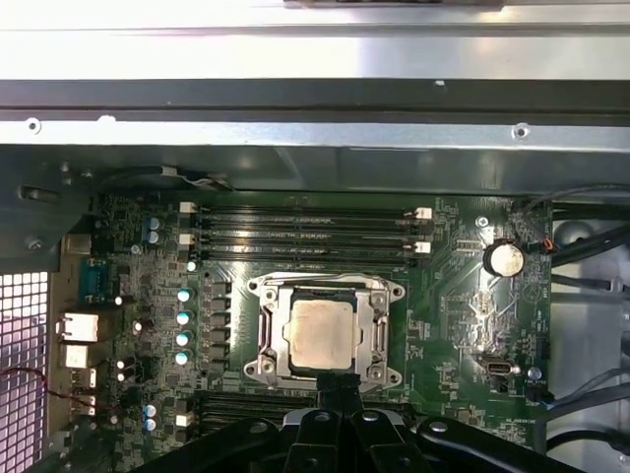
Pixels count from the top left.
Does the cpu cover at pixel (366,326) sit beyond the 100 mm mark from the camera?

Yes

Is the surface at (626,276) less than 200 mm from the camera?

No

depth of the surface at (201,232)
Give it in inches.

That's 9.9 in.

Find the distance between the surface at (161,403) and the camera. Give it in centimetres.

Roughly 26.3 cm from the viewpoint.

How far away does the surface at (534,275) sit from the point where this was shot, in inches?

It's roughly 9.7 in from the lens.

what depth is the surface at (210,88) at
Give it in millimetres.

Depth: 109 mm.

